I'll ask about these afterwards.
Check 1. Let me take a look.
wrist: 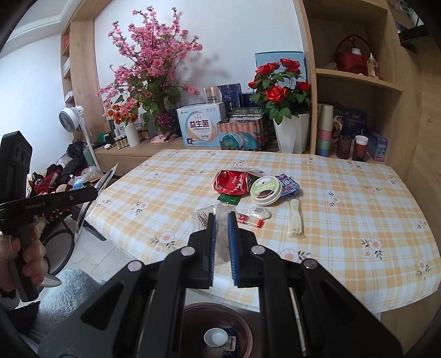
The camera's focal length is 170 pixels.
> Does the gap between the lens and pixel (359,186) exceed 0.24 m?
Yes.
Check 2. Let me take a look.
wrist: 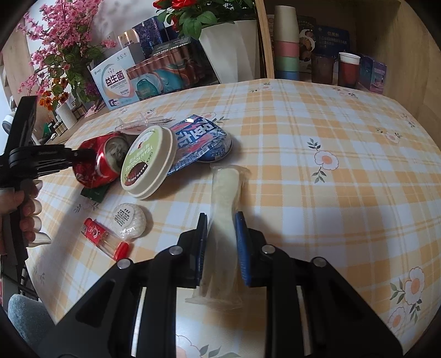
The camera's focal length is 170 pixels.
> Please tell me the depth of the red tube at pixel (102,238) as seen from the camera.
Roughly 0.139 m.
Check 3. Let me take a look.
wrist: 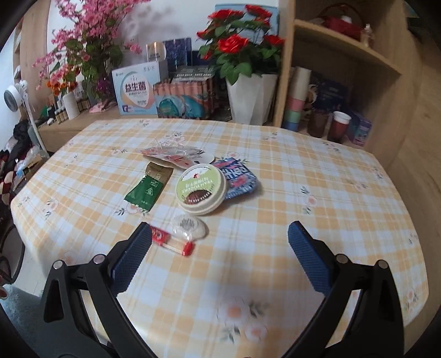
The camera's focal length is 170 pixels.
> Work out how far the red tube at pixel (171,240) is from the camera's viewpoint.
Roughly 0.220 m.
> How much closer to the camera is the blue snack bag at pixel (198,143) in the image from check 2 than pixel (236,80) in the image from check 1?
0.767 m.
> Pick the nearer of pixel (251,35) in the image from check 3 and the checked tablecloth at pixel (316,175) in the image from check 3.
The checked tablecloth at pixel (316,175) in the image from check 3.
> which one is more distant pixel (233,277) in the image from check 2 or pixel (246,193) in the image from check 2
Pixel (246,193) in the image from check 2.
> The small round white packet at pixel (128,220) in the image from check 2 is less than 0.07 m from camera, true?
No.
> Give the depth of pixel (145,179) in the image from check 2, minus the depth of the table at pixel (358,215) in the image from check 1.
-0.167 m.
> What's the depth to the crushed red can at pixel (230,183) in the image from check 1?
Roughly 0.475 m.
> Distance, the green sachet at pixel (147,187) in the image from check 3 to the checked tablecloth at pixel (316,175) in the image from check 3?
Roughly 0.352 m.
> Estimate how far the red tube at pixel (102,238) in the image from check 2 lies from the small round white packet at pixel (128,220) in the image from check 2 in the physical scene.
Roughly 0.043 m.
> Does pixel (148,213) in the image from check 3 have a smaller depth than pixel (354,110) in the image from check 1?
Yes.
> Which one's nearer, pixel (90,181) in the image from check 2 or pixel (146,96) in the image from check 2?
Pixel (90,181) in the image from check 2.
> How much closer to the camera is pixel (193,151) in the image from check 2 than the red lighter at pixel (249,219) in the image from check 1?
0.206 m.
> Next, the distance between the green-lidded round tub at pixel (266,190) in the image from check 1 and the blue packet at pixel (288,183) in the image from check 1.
Roughly 0.078 m.
